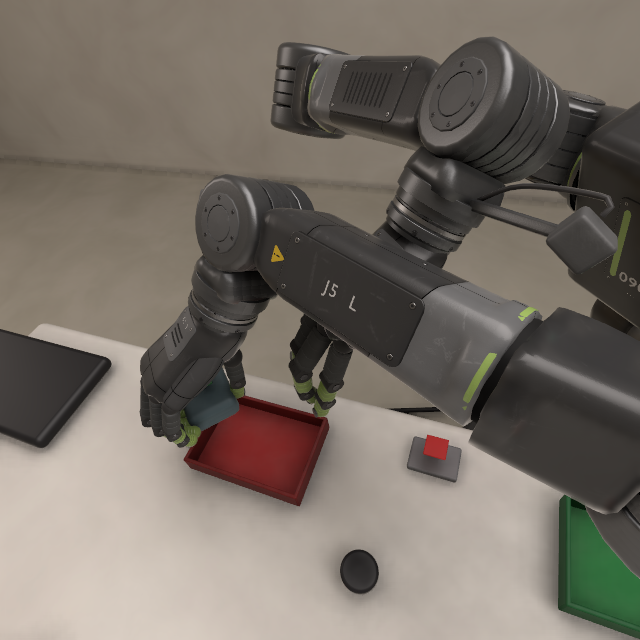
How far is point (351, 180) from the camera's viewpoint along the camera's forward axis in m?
2.344

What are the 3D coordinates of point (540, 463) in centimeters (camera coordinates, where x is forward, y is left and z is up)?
(19.4, -10.1, -6.6)

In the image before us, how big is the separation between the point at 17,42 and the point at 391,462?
3.211m

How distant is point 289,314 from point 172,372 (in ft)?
4.636

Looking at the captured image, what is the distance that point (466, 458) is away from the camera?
1.713ft

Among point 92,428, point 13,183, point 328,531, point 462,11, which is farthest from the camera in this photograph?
point 13,183

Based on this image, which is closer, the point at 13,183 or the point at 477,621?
the point at 477,621

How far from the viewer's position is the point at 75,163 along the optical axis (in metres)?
3.046

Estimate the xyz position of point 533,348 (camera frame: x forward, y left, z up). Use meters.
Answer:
(0.182, -0.092, -0.012)

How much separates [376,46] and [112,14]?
1.374m

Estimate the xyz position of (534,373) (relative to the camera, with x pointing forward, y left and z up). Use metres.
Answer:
(0.177, -0.090, -0.022)

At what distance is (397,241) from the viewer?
0.299 metres

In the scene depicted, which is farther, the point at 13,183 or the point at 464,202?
the point at 13,183

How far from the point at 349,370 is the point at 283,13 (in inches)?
62.20

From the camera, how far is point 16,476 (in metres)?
0.587

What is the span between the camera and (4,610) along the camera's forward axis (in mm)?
476

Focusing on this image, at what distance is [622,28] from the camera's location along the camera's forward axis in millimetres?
1497

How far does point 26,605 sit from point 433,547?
18.21 inches

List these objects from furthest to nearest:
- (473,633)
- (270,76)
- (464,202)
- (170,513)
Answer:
(270,76)
(170,513)
(473,633)
(464,202)

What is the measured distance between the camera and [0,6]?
231.4cm

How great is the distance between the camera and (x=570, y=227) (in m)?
0.213

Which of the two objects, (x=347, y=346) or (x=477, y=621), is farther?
(x=477, y=621)

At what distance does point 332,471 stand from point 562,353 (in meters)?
0.404
